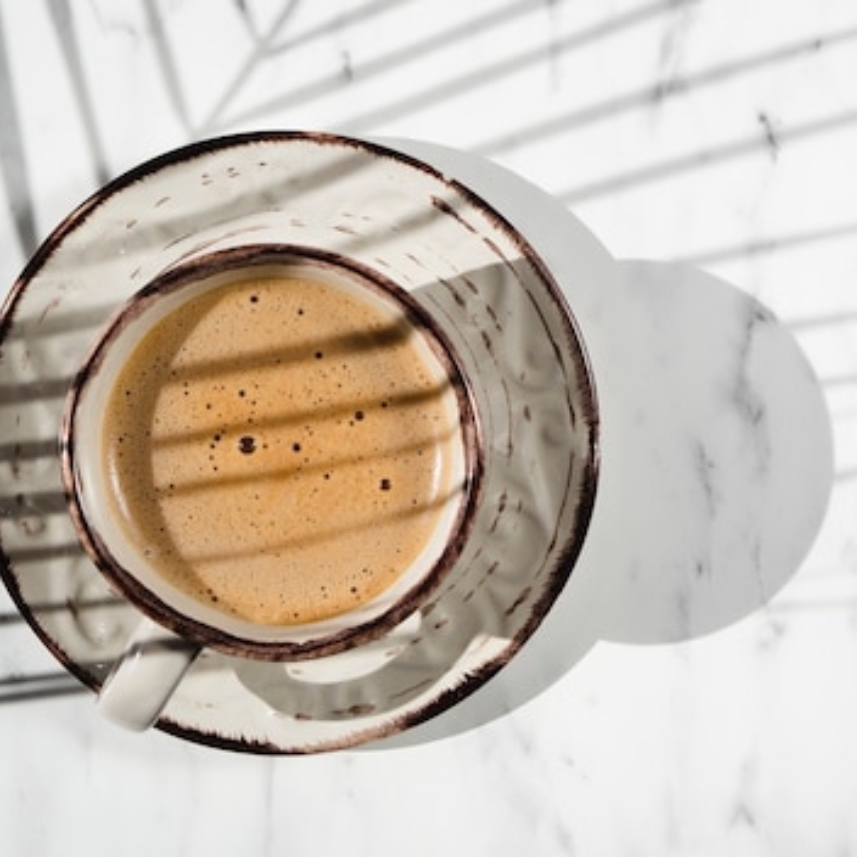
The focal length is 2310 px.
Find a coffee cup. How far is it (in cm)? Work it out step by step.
Location: (266, 463)
Opposite edges: (135, 726), (363, 269)
Apparent size = √((363 - 135)² + (726 - 269)²) = 511 px
Actual size ≈ 11.9 cm
Depth = focal length · actual size / apparent size = 2310 · 11.9 / 511 = 53.8 cm
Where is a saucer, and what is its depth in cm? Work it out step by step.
Location: (461, 303)
Opposite edges: (13, 288), (573, 556)
Apparent size = √((573 - 13)² + (556 - 288)²) = 621 px
Actual size ≈ 14.5 cm
Depth = focal length · actual size / apparent size = 2310 · 14.5 / 621 = 53.9 cm
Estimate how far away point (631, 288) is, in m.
0.573
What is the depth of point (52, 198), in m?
0.565
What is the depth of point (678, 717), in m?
0.572
